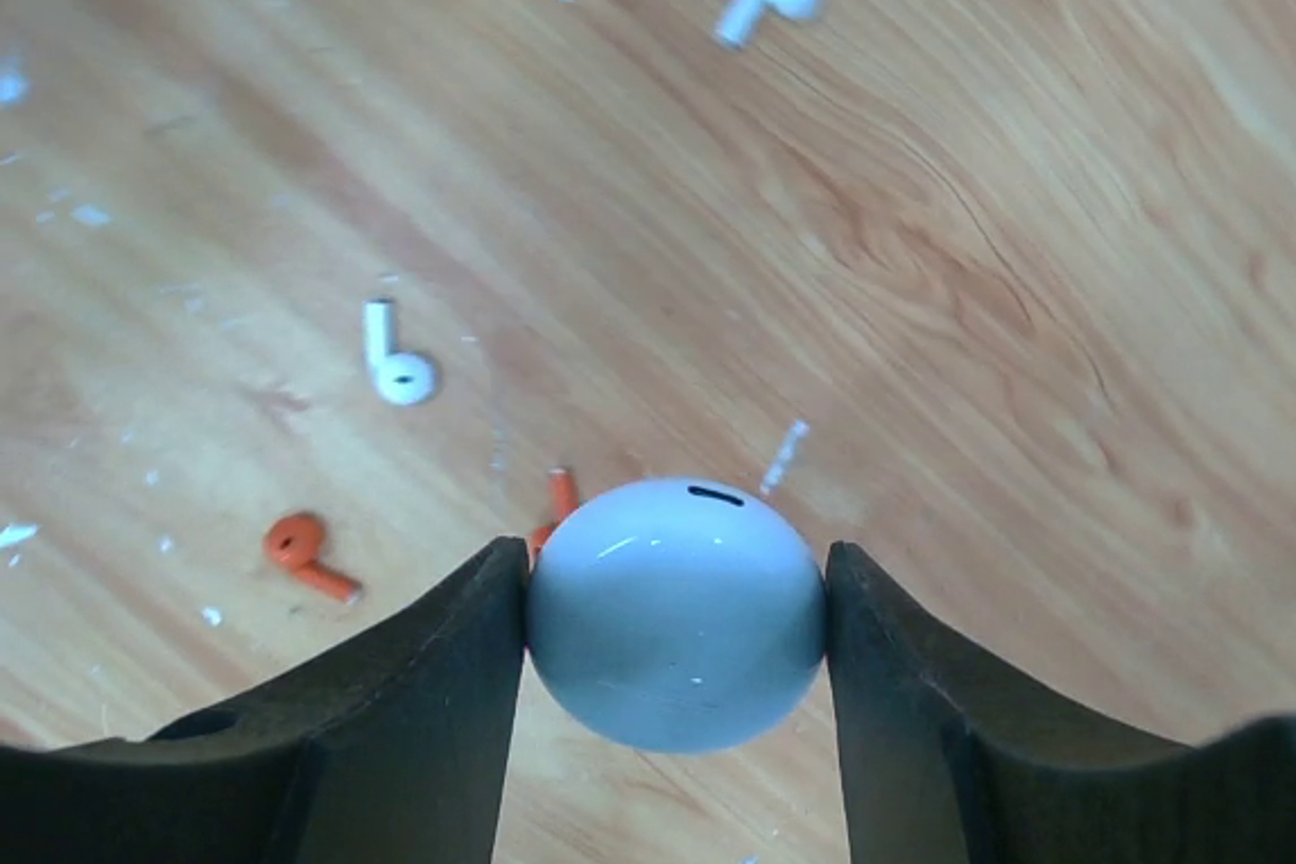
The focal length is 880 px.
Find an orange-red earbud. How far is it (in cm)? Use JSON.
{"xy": [295, 543], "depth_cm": 26.4}
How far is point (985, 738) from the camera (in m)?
0.07
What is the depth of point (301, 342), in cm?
26.7
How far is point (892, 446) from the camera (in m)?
0.28
